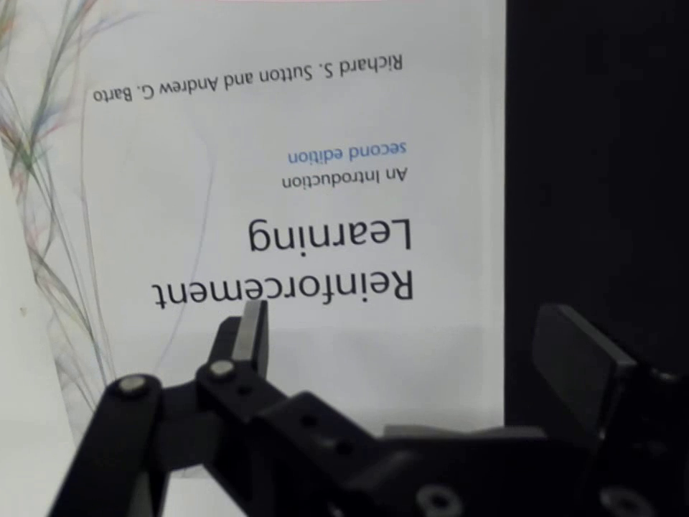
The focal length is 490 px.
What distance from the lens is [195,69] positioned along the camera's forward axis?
183 millimetres

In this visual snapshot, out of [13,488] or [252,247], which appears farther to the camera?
[13,488]

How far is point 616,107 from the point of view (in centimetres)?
20.3

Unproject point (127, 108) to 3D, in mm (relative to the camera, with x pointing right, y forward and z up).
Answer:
(-87, 189, 60)

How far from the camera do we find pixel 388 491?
0.243ft

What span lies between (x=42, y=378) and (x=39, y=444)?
0.043m

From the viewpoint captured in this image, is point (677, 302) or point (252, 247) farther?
point (677, 302)

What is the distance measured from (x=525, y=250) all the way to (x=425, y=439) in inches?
5.85

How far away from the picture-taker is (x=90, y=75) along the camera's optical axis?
0.187 metres

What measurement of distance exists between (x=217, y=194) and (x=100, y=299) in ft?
0.240

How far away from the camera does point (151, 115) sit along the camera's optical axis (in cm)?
18.9

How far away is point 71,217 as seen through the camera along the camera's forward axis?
0.202 m

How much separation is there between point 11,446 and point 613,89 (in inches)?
13.70

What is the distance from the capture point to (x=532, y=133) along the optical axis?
207mm

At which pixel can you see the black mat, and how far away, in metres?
(626, 143), 0.206 metres

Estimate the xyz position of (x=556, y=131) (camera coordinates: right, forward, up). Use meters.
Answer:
(0.085, 0.206, 0.052)

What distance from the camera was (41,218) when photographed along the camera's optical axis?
20.5 centimetres

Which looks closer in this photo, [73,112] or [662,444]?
[662,444]
